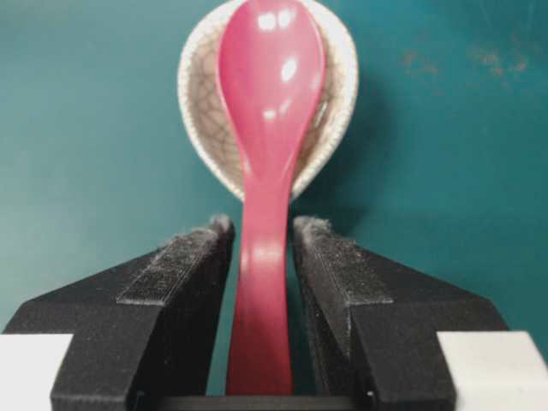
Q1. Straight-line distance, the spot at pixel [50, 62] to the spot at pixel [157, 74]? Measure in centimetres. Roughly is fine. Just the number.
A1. 5

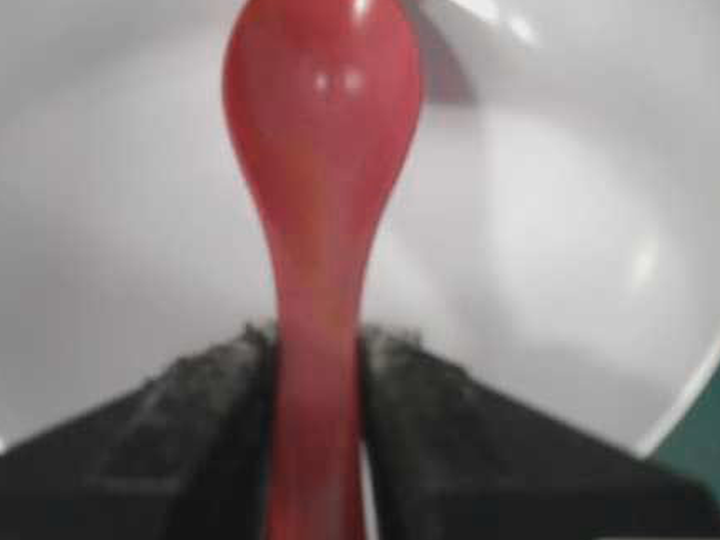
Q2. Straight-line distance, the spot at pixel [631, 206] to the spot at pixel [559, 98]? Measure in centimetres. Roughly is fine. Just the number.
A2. 3

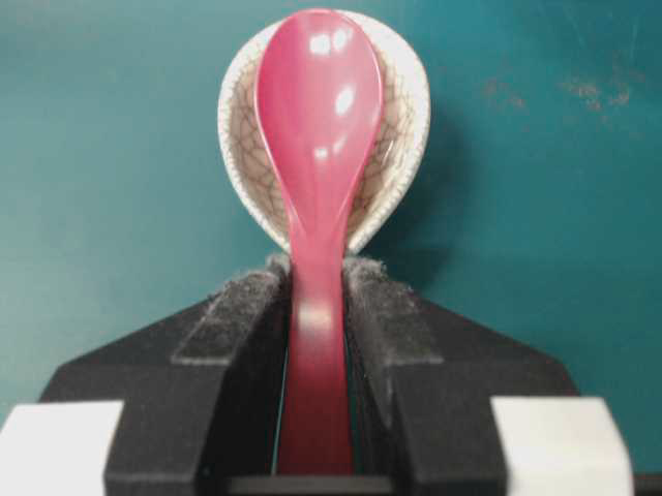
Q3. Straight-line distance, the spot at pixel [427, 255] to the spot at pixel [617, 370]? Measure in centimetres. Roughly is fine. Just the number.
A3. 6

